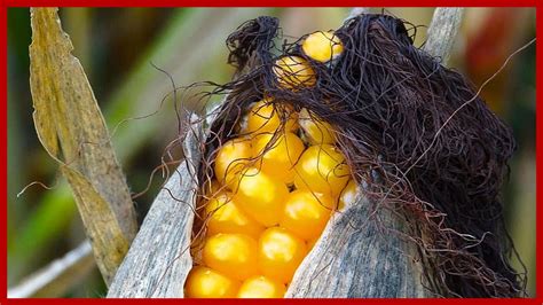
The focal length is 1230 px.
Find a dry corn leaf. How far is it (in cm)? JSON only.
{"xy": [78, 141], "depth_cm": 22.6}
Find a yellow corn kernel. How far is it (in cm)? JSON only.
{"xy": [229, 217], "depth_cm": 20.8}
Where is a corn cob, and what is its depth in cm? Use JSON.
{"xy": [272, 190], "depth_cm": 20.6}
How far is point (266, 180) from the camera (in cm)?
20.7
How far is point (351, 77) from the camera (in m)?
0.209
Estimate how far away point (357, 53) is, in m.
0.209
